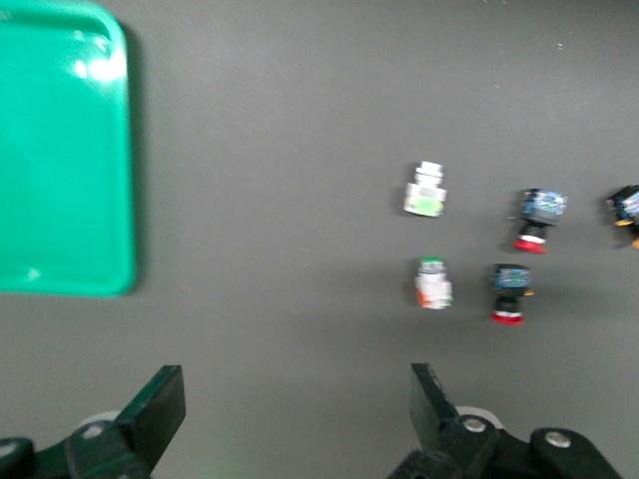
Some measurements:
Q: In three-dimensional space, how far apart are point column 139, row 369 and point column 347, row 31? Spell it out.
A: Fifty-two centimetres
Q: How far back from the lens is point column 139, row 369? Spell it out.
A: Fifty-three centimetres
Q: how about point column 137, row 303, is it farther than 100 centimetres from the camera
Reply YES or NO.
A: NO
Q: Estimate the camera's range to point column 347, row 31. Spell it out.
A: Forty-five centimetres
